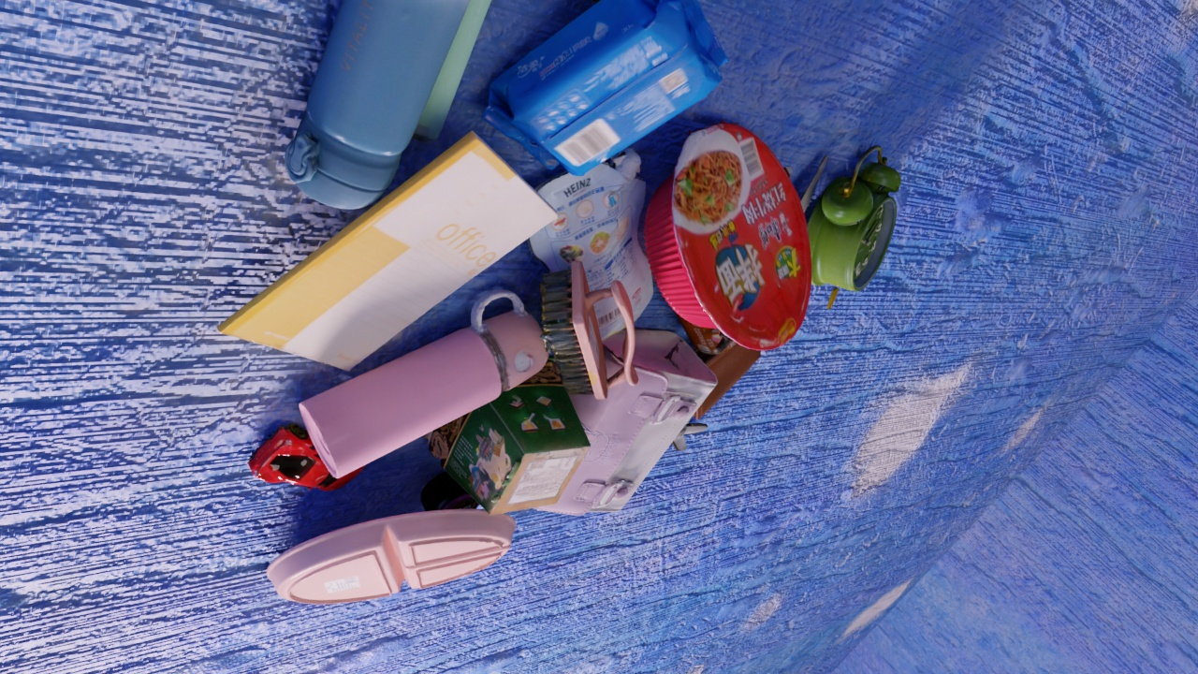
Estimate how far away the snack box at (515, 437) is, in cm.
78.5
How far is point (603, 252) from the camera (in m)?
0.704
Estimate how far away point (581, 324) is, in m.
0.691
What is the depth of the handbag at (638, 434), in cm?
87.6
